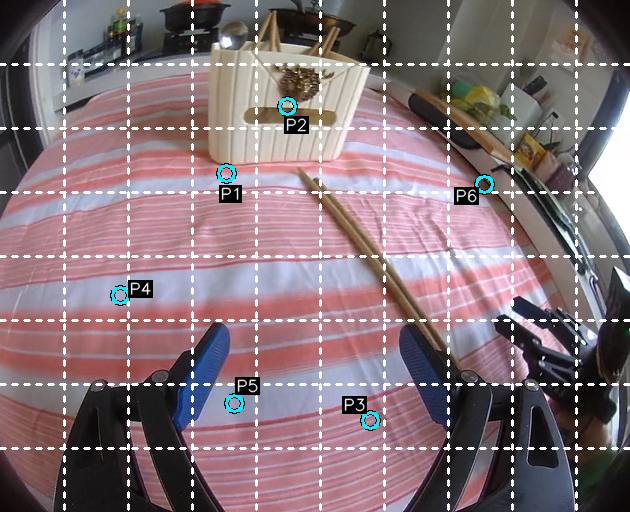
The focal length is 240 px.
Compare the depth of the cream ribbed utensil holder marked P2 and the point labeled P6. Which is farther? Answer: The point labeled P6
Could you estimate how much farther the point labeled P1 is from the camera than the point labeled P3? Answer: 98 mm
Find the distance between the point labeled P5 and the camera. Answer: 119 mm
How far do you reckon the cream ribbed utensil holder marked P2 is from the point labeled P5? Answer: 246 mm
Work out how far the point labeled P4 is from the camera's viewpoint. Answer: 133 mm
